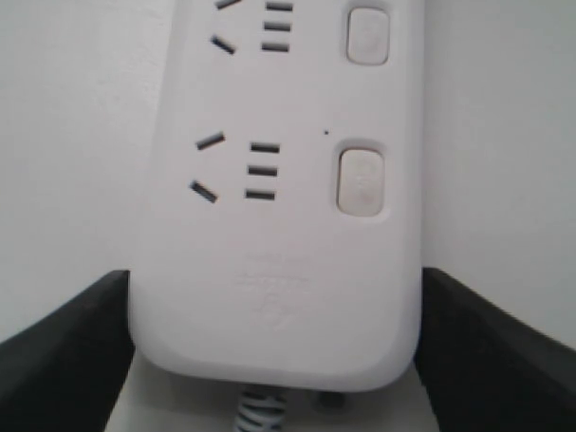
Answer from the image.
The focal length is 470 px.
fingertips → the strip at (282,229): 1 inch
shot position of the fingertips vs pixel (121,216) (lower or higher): lower
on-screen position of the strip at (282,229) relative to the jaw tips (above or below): above
